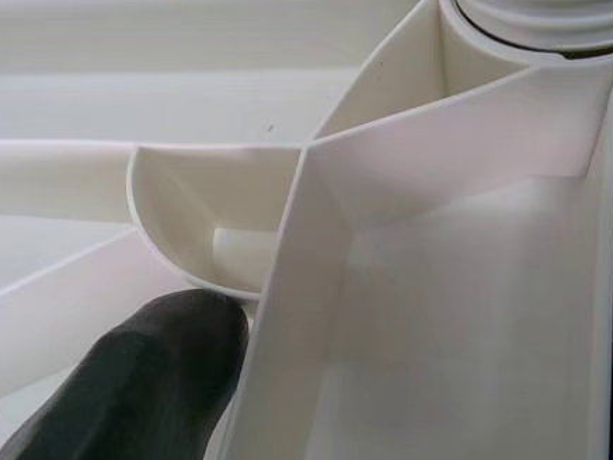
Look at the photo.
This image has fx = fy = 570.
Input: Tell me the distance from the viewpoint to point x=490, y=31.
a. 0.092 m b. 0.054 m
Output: a
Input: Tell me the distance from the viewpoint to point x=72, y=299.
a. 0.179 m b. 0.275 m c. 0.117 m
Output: c
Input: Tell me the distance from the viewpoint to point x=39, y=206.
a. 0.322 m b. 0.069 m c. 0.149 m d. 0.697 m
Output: c
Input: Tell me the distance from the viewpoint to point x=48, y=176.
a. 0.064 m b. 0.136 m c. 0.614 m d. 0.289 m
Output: b
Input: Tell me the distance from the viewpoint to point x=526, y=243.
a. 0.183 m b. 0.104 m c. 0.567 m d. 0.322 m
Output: b
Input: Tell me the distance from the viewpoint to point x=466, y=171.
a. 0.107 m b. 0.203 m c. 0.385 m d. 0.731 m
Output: a
